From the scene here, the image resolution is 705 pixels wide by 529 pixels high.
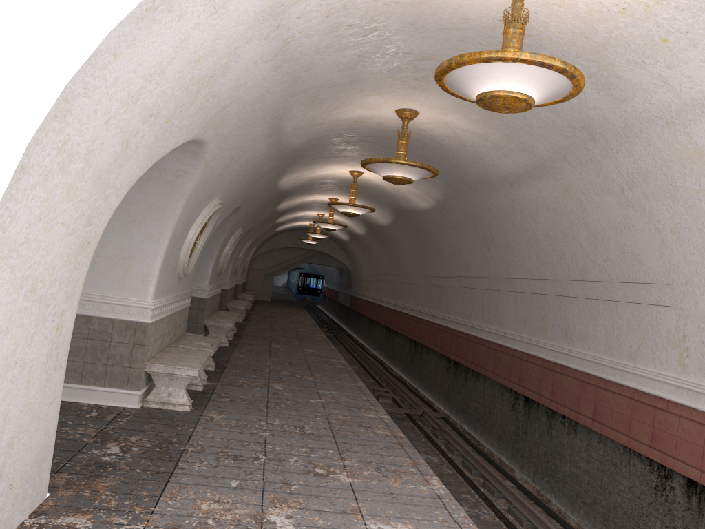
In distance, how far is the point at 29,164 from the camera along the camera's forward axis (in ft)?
9.15

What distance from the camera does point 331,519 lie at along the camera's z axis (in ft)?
14.8

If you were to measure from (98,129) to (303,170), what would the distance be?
860 cm

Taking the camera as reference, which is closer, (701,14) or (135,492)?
(701,14)

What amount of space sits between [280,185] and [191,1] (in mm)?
9620

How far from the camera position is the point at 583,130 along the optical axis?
626 cm

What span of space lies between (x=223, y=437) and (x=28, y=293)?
132 inches

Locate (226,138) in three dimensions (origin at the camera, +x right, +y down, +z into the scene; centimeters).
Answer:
(-127, -128, 618)

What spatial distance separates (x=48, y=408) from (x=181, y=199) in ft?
10.3

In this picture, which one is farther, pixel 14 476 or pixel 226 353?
pixel 226 353

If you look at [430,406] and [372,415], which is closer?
[372,415]

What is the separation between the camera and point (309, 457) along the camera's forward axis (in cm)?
594

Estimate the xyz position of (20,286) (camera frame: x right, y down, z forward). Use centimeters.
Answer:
(-174, 12, 320)

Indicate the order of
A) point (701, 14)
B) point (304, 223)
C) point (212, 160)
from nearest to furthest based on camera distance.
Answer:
point (701, 14)
point (212, 160)
point (304, 223)

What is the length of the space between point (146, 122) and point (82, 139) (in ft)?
2.59

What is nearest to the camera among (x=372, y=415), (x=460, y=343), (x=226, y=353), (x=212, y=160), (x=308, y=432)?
(x=212, y=160)

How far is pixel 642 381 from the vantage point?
6890mm

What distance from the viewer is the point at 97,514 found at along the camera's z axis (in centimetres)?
405

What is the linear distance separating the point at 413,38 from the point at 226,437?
427cm

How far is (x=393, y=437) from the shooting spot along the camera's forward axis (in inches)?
284

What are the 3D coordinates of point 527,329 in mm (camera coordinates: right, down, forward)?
(2896, 1075, 10093)

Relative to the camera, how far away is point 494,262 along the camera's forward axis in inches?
443

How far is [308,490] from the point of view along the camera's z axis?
16.5 feet
